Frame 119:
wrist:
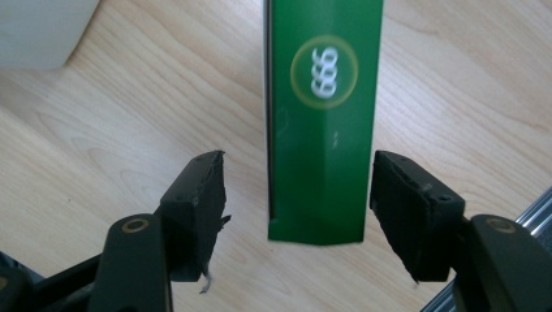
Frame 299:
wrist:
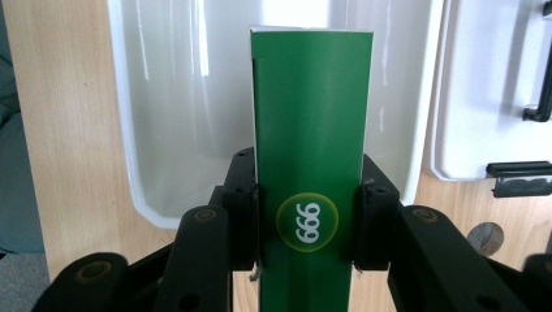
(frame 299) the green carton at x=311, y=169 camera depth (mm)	76
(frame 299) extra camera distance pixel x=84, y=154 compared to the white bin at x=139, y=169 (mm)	117
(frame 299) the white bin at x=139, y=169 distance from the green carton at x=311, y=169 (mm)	131
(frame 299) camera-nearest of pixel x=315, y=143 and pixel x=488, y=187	pixel x=315, y=143
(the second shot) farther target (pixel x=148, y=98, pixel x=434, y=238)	pixel x=148, y=98
